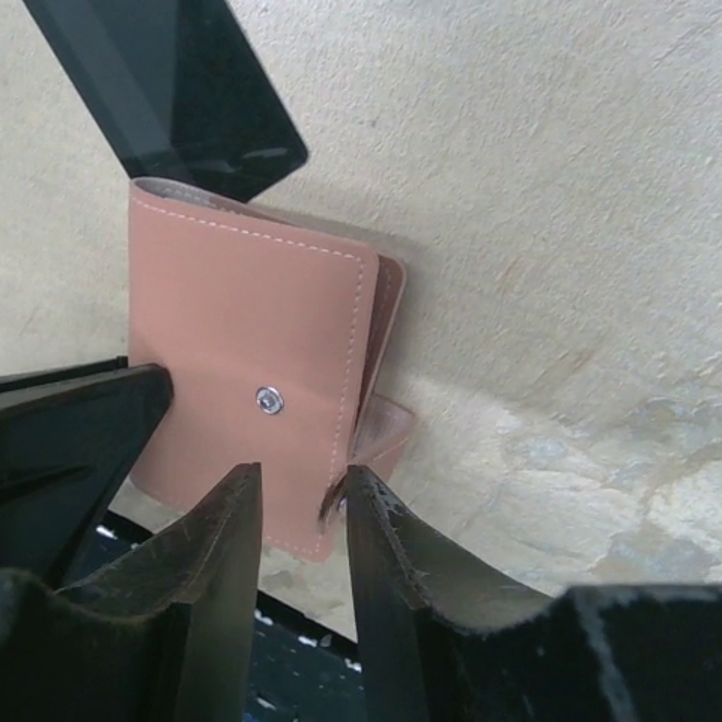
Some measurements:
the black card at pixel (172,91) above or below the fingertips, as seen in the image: above
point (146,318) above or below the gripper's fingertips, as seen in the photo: above
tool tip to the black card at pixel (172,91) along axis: 0.091 m
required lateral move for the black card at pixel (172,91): left
